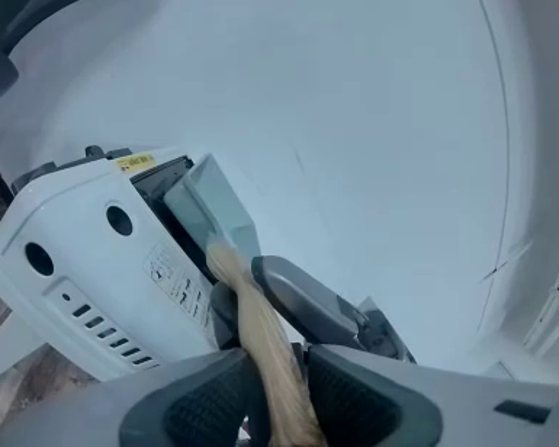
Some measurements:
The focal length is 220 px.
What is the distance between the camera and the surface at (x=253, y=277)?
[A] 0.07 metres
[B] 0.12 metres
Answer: [B] 0.12 metres
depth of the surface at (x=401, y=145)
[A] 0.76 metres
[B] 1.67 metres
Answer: [A] 0.76 metres
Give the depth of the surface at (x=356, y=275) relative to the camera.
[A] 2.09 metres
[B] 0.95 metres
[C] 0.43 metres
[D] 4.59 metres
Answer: [B] 0.95 metres
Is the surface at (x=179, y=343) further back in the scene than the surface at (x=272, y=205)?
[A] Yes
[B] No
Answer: [B] No
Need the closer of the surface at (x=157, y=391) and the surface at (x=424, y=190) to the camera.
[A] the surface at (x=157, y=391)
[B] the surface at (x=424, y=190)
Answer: [A] the surface at (x=157, y=391)
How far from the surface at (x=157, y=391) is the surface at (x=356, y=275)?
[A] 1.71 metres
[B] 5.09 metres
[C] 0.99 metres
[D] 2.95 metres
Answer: [C] 0.99 metres
